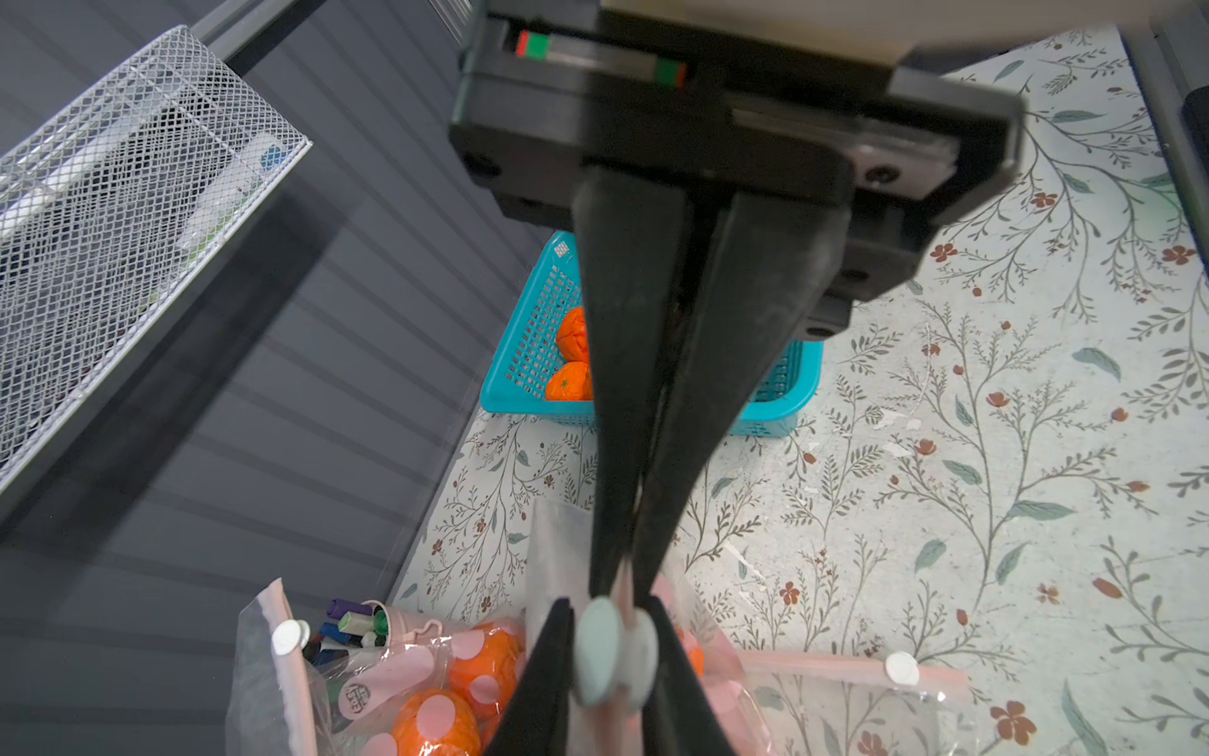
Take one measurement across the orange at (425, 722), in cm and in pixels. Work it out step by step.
Actual size ≈ 5.6 cm
Opposite edges: (395, 722), (476, 722)
Size in pixels = 476 − 395 = 81 px
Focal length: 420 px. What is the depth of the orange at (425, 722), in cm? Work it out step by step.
Distance = focal length × actual size ÷ size in pixels = 420 × 5.6 ÷ 81 = 29.0 cm
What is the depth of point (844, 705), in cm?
26.9
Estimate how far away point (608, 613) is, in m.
0.08
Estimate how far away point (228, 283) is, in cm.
45.0
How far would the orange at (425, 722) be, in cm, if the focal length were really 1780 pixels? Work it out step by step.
Distance = focal length × actual size ÷ size in pixels = 1780 × 5.6 ÷ 81 = 123.1 cm
